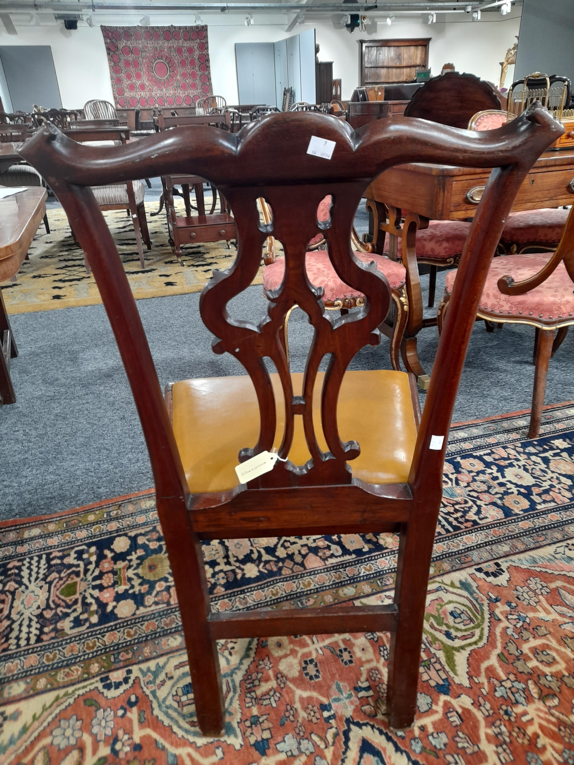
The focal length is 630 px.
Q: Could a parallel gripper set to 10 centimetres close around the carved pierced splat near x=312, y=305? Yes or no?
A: no
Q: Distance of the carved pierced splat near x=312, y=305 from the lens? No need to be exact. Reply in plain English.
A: The distance from the camera to the carved pierced splat near x=312, y=305 is 86 centimetres.
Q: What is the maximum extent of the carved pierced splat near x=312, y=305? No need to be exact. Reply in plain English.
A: The estimated length of the carved pierced splat near x=312, y=305 is 40 centimetres.
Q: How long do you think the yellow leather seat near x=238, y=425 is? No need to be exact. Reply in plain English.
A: The actual length of the yellow leather seat near x=238, y=425 is close to 42 centimetres.
